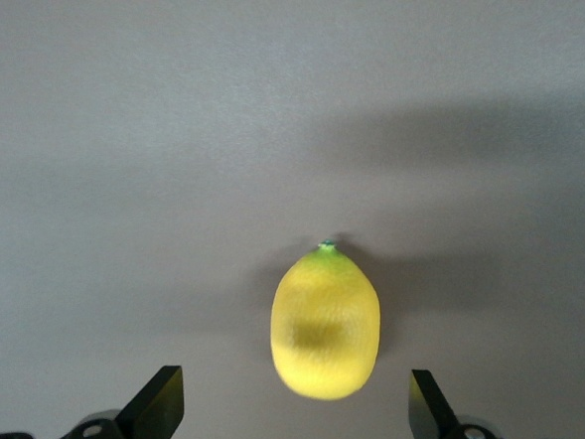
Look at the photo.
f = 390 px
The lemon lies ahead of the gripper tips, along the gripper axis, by 29 mm.
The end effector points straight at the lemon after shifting 12 mm right and 26 mm up.
